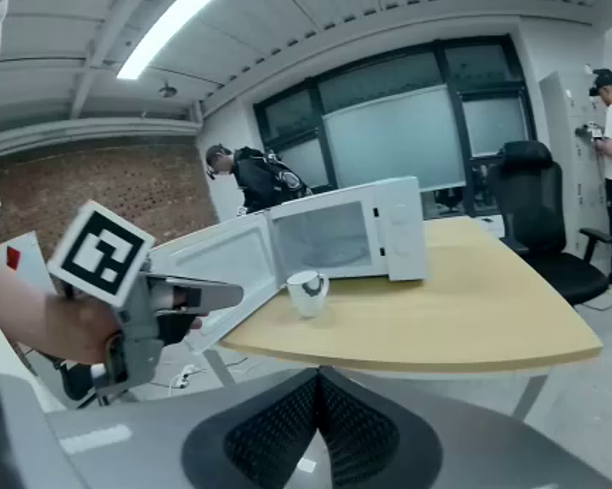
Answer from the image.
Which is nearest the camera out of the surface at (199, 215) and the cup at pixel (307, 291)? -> The cup at pixel (307, 291)
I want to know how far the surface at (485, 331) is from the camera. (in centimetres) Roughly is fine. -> Approximately 26 centimetres
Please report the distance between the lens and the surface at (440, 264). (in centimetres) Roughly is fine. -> Approximately 52 centimetres
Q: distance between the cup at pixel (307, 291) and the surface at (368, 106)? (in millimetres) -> Approximately 2737 millimetres
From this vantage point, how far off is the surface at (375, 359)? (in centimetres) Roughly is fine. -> Approximately 30 centimetres
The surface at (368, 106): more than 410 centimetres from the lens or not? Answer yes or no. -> No
